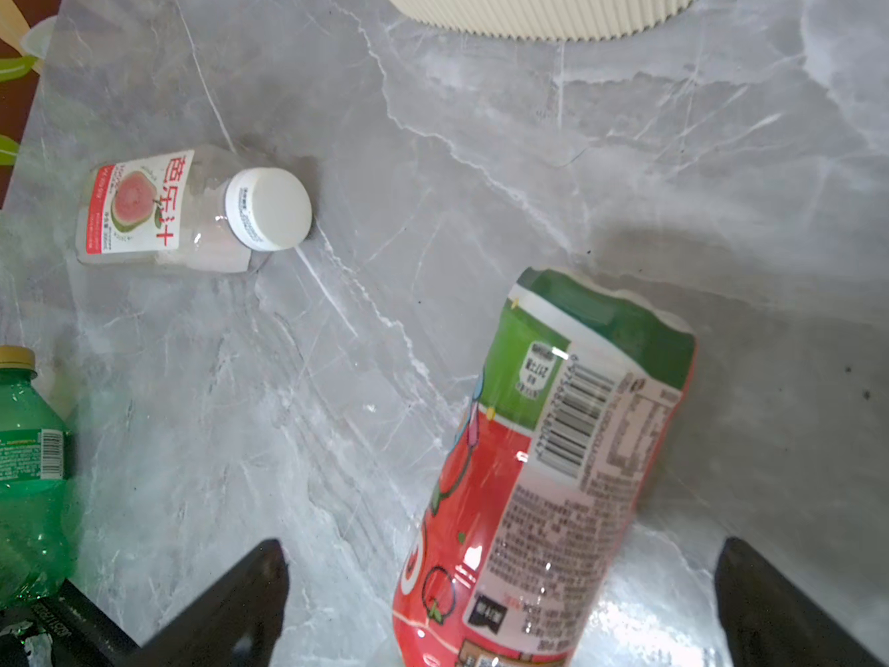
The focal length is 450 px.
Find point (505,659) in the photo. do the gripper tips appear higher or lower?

The gripper tips are higher in the photo.

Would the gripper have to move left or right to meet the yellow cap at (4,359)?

Left.

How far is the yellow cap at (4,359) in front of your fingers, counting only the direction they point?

19.7cm more.

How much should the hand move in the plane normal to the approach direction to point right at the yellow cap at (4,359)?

It's 34.2cm left and 7.8cm down in the gripper's frame.

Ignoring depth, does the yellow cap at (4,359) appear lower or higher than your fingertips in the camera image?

The yellow cap at (4,359) is higher in the camera image.

